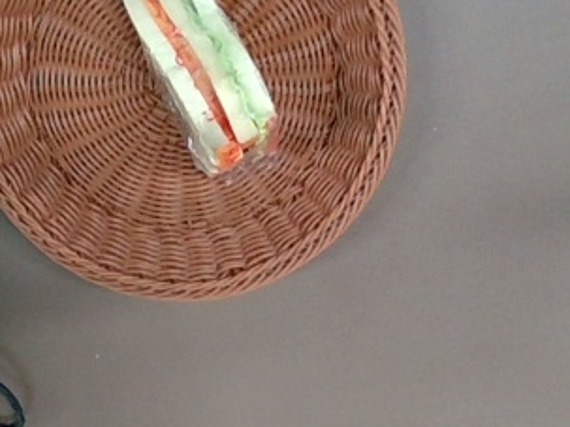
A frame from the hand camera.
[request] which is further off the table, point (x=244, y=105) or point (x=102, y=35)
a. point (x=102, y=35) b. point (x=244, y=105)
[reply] b
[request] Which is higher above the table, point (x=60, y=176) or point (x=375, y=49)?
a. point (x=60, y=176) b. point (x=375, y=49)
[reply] b
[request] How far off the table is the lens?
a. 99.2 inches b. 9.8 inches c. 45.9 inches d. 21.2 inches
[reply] d
